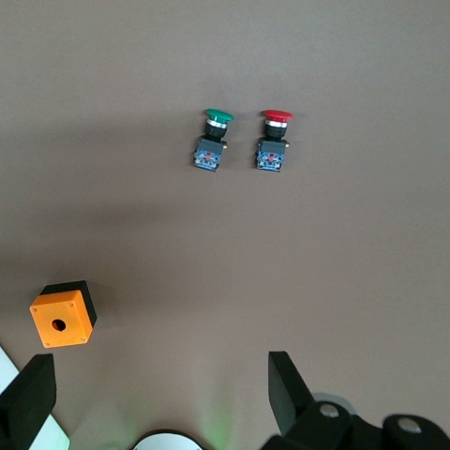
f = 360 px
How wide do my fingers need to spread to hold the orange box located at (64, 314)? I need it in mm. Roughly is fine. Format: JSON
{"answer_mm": 91}

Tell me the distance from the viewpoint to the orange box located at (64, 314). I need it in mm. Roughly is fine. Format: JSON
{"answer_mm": 549}

